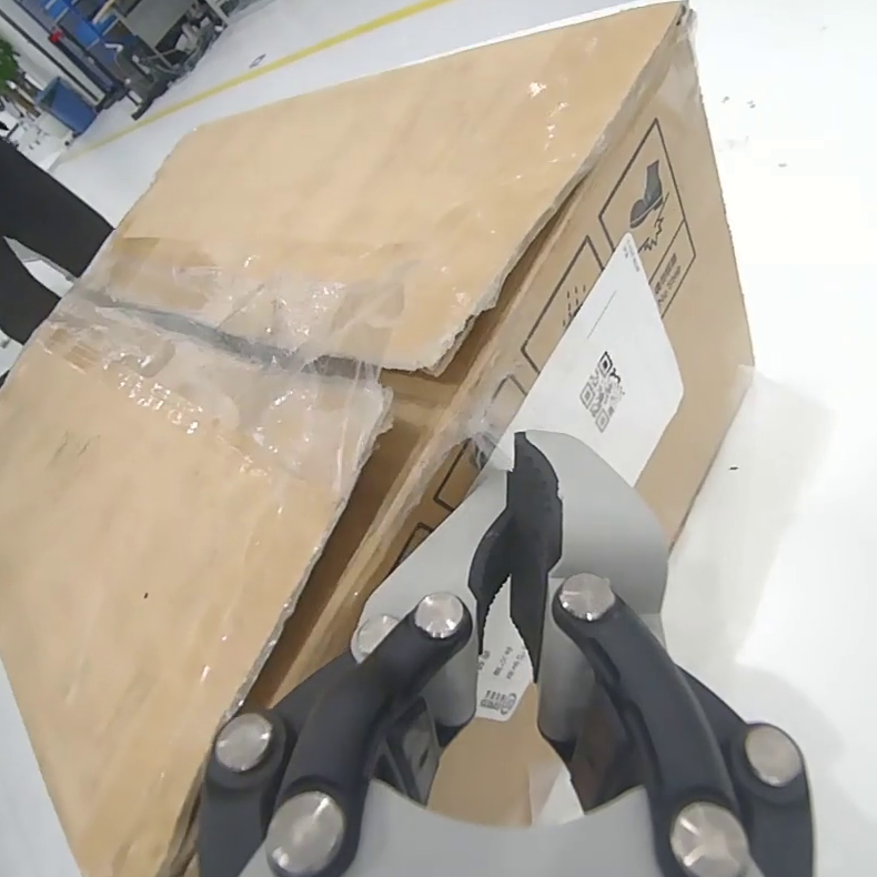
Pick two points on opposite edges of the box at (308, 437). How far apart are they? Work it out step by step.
Physical size ≈ 26.4 cm
Edge pixels: (12, 685), (702, 109)
Size in pixels = √((702 − 12)² + (685 − 109)²) = 899 px
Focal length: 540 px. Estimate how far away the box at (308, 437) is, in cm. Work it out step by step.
Depth = focal length × physical size / size in pixels = 540 × 26.4 / 899 = 15.9 cm
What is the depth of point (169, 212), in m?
0.252
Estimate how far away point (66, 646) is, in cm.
14.6
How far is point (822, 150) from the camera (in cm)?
28.2
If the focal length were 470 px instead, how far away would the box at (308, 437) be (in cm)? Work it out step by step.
Depth = focal length × physical size / size in pixels = 470 × 26.4 / 899 = 13.8 cm
